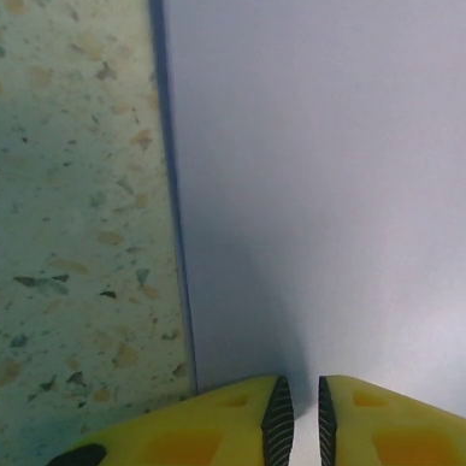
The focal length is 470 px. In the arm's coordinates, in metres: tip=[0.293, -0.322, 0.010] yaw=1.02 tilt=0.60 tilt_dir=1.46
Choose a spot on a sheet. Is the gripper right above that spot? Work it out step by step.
Sheet: pixel (365, 178)
Going straight down, the gripper lands at: (296, 395)
Error right in the picture ~ 0.016 m
Error up in the picture ~ 0.043 m
Picture right, in the arm's axes = (cos(yaw), sin(yaw)) = (cos(1.02), sin(1.02)) = (0.523, 0.852)
Picture up, in the arm's axes = (-sin(yaw), cos(yaw)) = (-0.852, 0.523)
Move = error right * picture right + error up * picture up = 0.016 * (0.523, 0.852) + 0.043 * (-0.852, 0.523) = (-0.028, 0.036) m
Goal = tip + move = (0.293, -0.322) + (-0.028, 0.036) = (0.265, -0.286) m
Length of the move = sqrt((-0.028)**2 + 0.036**2) = 0.046 m
Lined up (within 0.02 m)? 0.046 >= 0.02, so no
